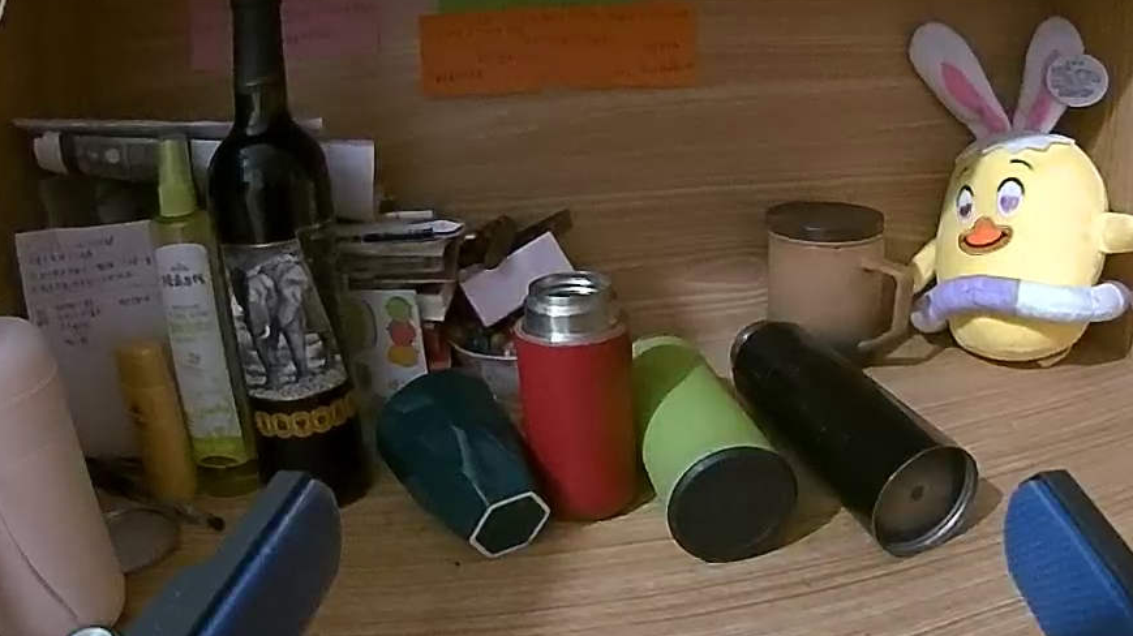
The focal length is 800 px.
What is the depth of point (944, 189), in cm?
68.0
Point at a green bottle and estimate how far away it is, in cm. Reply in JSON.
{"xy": [185, 246], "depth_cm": 38.8}
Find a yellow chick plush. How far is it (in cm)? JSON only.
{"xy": [1011, 263], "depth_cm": 54.8}
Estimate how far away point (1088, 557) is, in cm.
8.4
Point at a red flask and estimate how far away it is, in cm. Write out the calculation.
Location: (569, 340)
Edge pixels: (521, 401), (632, 391)
Size in pixels = √((632 - 521)² + (401 - 391)²) = 111 px
Real size ≈ 5.7 cm
Depth = focal length · real size / size in pixels = 800 · 5.7 / 111 = 41.1 cm
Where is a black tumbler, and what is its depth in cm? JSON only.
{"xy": [872, 452], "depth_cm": 38.2}
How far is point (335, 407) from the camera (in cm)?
41.2
